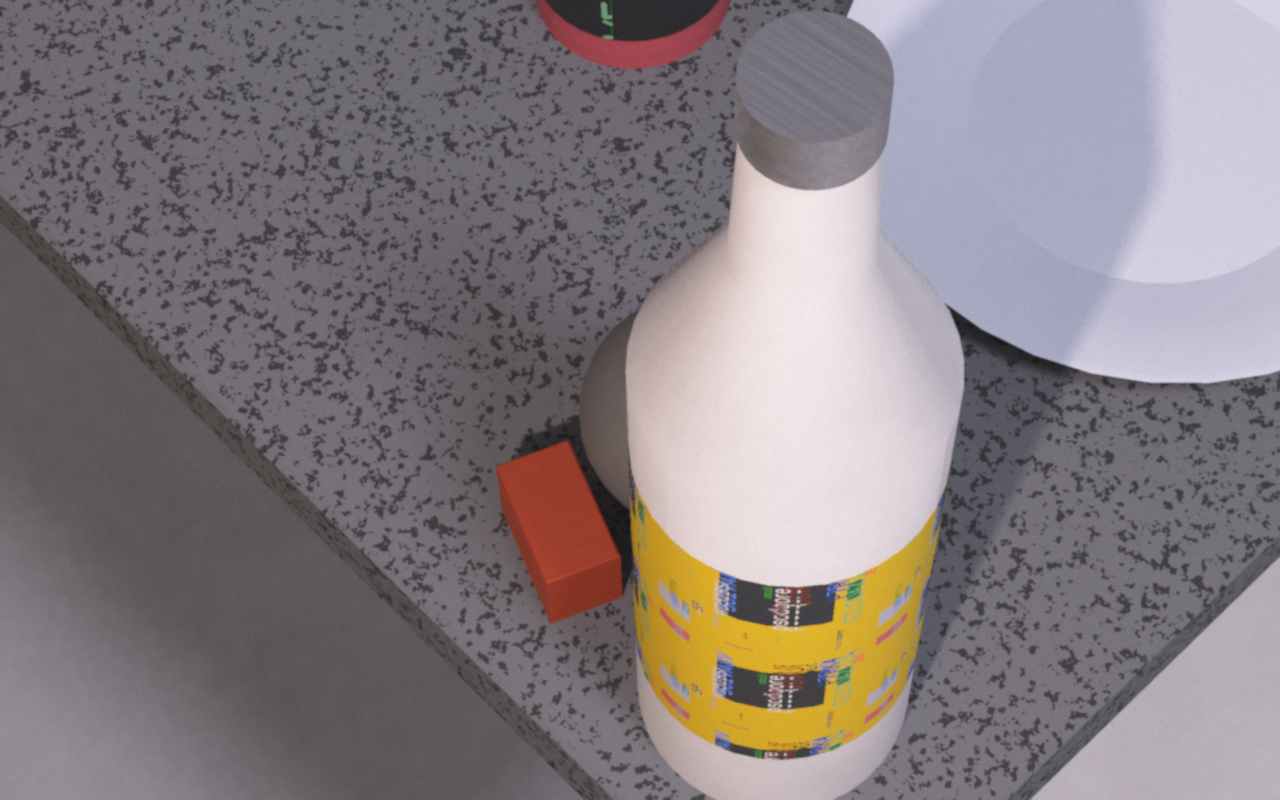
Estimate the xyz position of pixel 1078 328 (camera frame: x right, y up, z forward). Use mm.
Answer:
(128, 21, 856)

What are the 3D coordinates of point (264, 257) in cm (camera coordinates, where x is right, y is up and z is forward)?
(-11.4, 4.3, 88.8)

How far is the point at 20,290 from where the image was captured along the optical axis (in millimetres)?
1669

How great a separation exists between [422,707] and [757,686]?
839mm

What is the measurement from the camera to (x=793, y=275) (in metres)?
0.590

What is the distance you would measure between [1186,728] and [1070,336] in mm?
726

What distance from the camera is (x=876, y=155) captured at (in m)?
0.563

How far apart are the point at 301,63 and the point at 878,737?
294mm

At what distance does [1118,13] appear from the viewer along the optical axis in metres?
0.921

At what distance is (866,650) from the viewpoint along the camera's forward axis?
2.349 ft

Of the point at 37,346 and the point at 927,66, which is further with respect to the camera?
the point at 37,346

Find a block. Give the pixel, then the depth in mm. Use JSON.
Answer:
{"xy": [560, 531], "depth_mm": 812}

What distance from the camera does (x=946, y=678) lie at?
32.29 inches

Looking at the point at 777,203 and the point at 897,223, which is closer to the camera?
the point at 777,203

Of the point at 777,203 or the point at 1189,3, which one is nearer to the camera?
the point at 777,203

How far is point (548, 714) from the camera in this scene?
2.679 ft

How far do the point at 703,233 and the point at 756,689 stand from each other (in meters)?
0.205

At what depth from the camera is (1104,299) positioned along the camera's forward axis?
867 mm
